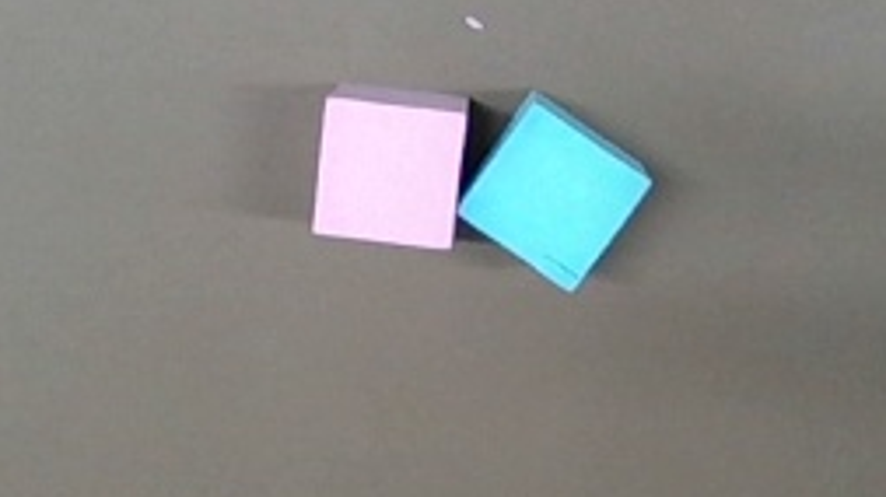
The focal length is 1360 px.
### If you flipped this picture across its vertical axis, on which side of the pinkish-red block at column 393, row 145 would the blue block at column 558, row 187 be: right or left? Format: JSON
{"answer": "left"}

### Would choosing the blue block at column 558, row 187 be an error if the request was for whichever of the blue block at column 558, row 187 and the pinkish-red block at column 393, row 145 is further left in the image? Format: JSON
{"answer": "yes"}

